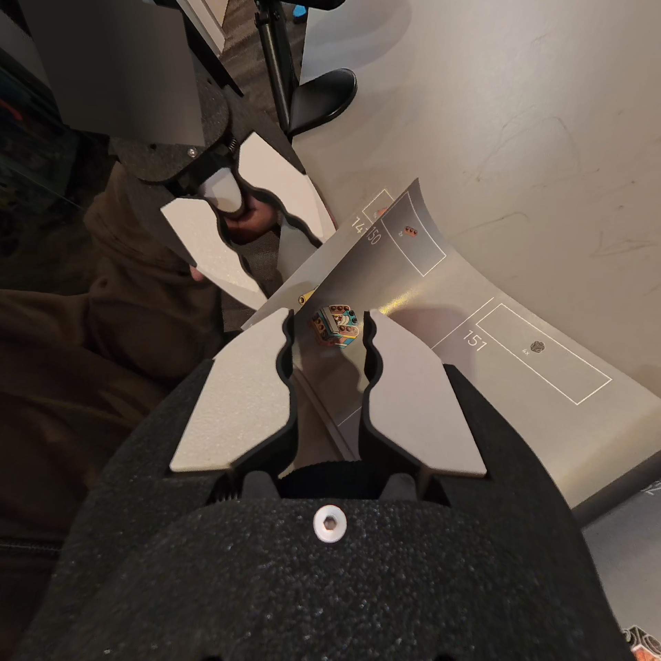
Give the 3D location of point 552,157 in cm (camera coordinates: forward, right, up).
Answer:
(16.4, 13.2, 10.3)

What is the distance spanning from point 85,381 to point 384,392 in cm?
28.5

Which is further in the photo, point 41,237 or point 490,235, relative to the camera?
point 41,237

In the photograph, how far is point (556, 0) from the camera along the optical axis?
0.636ft

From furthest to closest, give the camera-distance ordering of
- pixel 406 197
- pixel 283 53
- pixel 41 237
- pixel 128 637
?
pixel 41 237 → pixel 283 53 → pixel 406 197 → pixel 128 637

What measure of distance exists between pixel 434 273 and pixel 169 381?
0.28 m

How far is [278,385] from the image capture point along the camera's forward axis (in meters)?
0.08

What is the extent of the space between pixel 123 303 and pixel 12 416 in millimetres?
112

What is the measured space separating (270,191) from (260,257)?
1.17 meters

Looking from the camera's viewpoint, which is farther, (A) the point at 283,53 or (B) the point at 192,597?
(A) the point at 283,53

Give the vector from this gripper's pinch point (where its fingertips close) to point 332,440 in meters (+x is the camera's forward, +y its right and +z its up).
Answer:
(0.025, 0.002, -0.076)

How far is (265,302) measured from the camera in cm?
16.1

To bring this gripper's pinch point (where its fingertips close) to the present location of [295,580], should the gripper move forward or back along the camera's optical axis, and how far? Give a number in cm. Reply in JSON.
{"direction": "back", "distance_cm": 10.1}

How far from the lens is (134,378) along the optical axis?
271 mm

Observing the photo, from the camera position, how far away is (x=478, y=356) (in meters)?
0.15

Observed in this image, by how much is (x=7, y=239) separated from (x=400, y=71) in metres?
4.13

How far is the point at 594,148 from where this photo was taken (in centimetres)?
15.6

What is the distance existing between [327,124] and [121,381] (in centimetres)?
30.9

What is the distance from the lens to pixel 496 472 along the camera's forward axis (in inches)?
2.47

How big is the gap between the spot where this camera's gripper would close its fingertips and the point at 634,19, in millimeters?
258

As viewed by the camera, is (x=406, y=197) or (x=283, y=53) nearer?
(x=406, y=197)

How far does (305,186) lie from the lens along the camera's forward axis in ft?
0.56

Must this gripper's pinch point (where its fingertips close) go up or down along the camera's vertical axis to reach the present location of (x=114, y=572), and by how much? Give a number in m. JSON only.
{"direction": "down", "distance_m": 0.049}

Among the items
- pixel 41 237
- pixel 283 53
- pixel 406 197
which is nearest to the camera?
pixel 406 197

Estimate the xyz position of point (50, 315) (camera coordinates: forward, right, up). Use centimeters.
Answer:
(26.4, -26.6, 1.5)

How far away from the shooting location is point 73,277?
2.12 meters

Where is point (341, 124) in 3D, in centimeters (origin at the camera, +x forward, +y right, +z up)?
(25.0, 0.9, 18.6)
